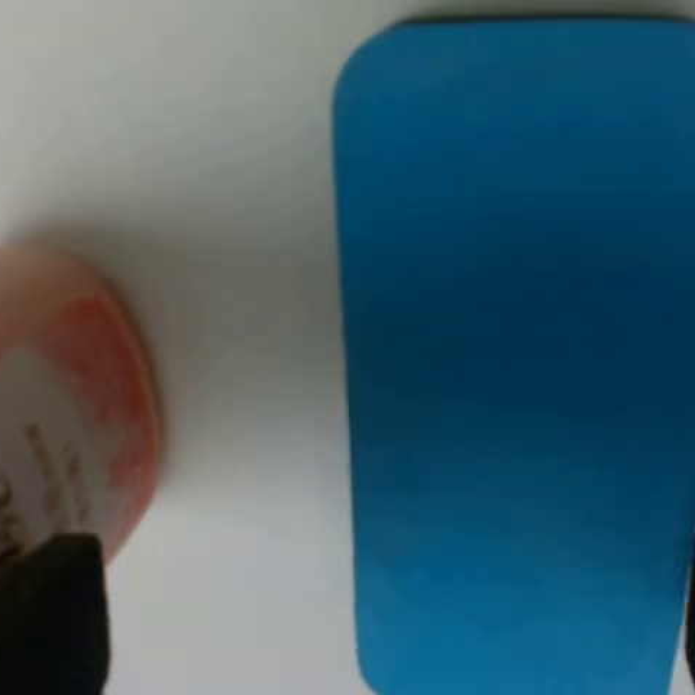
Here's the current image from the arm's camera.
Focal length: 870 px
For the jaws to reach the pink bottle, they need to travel 0.048 metres to the left, 0.021 metres up and 0.003 metres forward.
